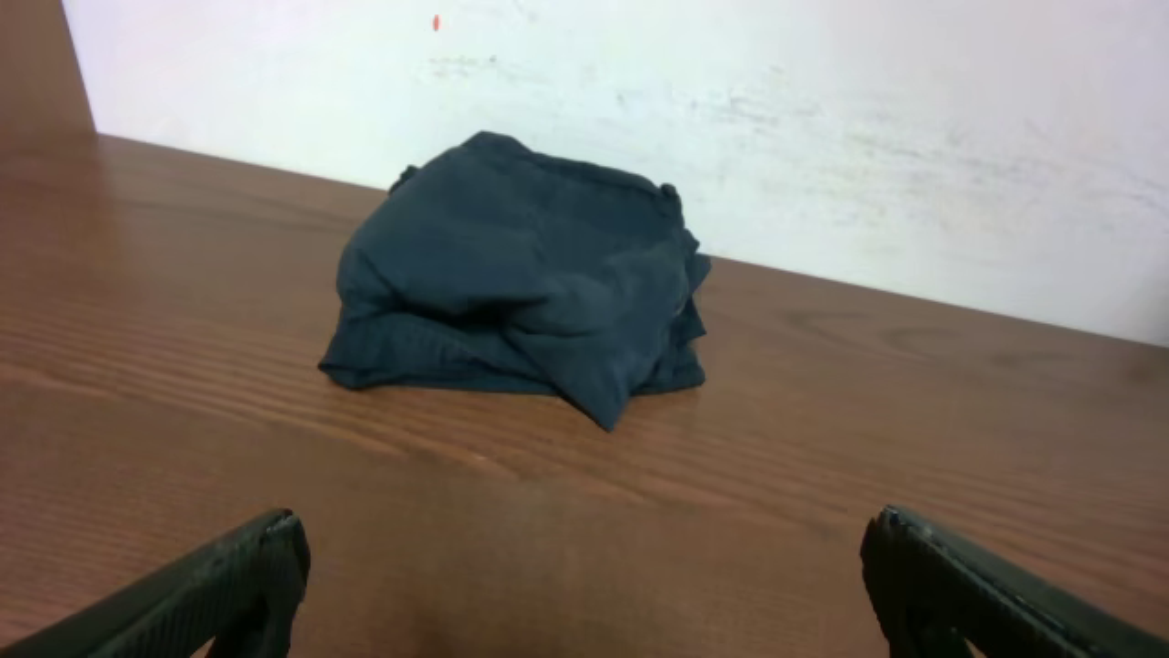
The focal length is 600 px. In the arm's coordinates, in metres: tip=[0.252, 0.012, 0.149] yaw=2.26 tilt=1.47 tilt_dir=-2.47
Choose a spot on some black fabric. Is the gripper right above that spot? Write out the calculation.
Black fabric: at (525, 267)
Going straight down, the gripper lands: below the image
Offset right in the image ≈ -0.021 m
Offset up in the image ≈ 0.249 m
Image right, in the arm's axes = (cos(yaw), sin(yaw)) = (cos(2.26), sin(2.26)) = (-0.636, 0.772)
Image up, in the arm's axes = (-sin(yaw), cos(yaw)) = (-0.772, -0.636)
Move = offset right · image right + offset up · image up = -0.021 · (-0.636, 0.772) + 0.249 · (-0.772, -0.636) = (-0.179, -0.175) m
Target = tip + move = (0.252, 0.012) + (-0.179, -0.175) = (0.073, -0.163) m
Length of the move = √((-0.179)² + (-0.175)²) = 0.250 m
Lined up (within 0.02 m)? 0.250 ≥ 0.02, so no
